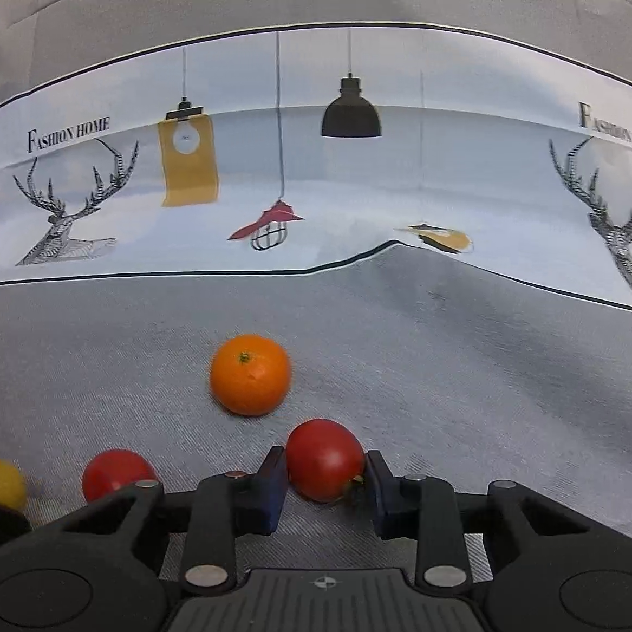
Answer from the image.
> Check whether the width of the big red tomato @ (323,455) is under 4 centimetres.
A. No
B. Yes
B
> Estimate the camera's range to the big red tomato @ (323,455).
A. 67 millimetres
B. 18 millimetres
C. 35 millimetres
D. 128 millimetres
D
